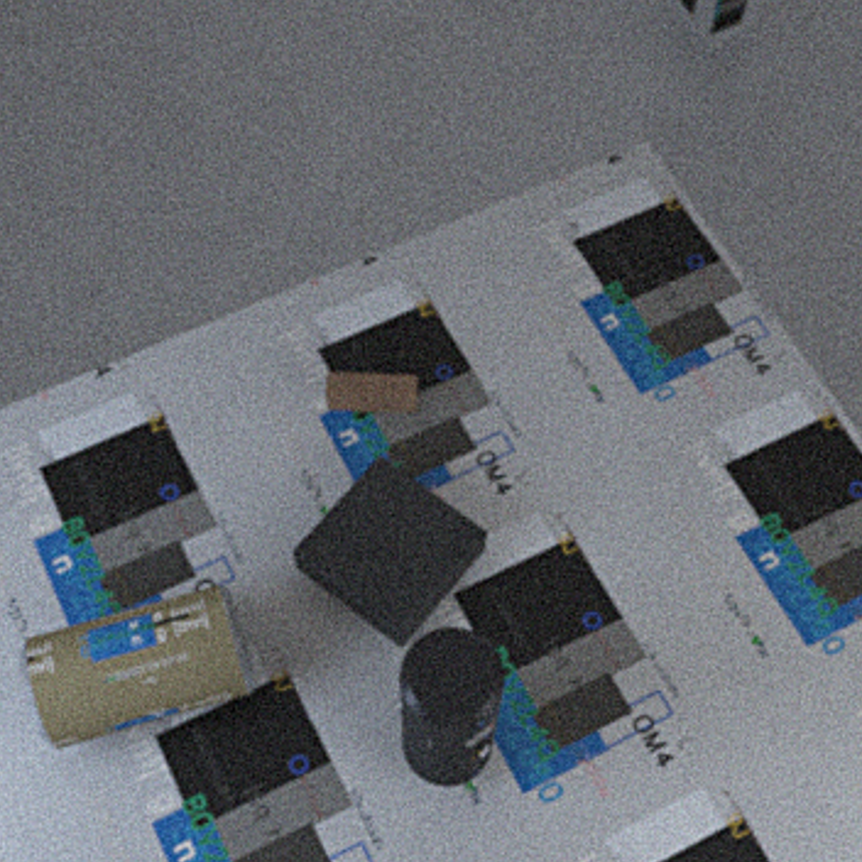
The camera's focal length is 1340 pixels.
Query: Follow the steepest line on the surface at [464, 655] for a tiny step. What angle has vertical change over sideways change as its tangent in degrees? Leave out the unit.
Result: 0
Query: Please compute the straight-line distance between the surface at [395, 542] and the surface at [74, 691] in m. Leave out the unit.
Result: 0.207
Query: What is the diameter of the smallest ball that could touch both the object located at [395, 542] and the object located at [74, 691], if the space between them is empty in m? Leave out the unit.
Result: 0.045
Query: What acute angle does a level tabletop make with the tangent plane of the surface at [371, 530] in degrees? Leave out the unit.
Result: 0
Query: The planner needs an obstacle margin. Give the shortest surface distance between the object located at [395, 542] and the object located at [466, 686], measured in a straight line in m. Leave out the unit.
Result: 0.038
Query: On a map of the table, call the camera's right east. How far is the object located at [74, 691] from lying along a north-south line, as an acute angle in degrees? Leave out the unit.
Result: 72
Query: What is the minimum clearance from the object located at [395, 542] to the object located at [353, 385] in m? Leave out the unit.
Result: 0.046
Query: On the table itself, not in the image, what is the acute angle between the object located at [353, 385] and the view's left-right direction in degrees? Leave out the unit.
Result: 2
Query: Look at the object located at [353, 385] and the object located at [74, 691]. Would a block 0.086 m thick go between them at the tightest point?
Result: yep
